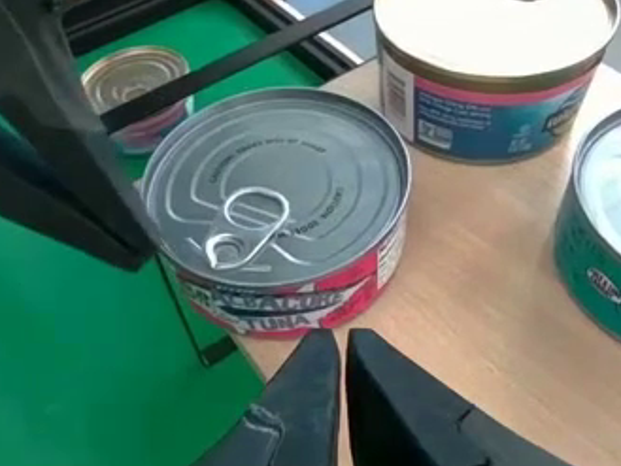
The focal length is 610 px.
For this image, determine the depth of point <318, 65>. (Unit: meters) Estimated at 0.512 m.
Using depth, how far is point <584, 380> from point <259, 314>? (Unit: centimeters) Around 9.6 cm.
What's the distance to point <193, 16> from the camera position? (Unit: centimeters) Depth: 59.1 cm.
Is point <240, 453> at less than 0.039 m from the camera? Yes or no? no
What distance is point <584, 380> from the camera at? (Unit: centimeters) Roughly 17.7 cm.
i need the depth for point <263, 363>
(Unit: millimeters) The camera is 188 mm from point <263, 363>.
